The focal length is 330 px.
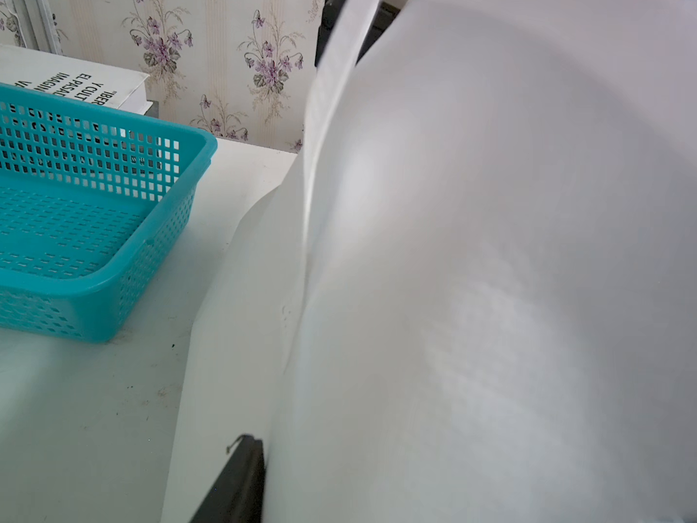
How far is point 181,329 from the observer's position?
30.8 cm

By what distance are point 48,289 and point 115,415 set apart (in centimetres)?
11.1

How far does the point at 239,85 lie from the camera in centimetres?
65.8

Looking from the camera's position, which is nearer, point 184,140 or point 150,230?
point 150,230

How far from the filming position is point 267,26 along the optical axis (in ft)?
1.984

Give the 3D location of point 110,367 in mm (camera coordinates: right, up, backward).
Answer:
(-205, -85, -264)

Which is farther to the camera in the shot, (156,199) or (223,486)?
(156,199)

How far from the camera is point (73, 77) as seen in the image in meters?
0.455

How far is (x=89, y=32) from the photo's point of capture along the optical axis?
0.577 m

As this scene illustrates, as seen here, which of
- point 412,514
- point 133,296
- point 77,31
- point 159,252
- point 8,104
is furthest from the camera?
point 77,31

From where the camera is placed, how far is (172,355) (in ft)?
0.940

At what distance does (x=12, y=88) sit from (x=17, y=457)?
1.245 feet

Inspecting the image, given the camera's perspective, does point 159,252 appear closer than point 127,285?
No

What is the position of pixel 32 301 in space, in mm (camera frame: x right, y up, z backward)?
(-227, -27, -216)

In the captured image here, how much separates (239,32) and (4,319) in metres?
0.581

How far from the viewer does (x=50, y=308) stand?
0.731 ft

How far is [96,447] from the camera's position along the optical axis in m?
0.223

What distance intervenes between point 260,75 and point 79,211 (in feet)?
1.408

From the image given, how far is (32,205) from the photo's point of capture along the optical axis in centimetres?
36.8

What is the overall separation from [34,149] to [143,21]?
1.149 ft

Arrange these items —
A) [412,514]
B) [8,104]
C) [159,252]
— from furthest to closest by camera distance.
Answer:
1. [8,104]
2. [159,252]
3. [412,514]

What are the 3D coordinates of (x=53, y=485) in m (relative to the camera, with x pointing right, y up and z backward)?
(-0.198, -0.141, -0.202)

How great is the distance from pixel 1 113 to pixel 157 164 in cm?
18.4
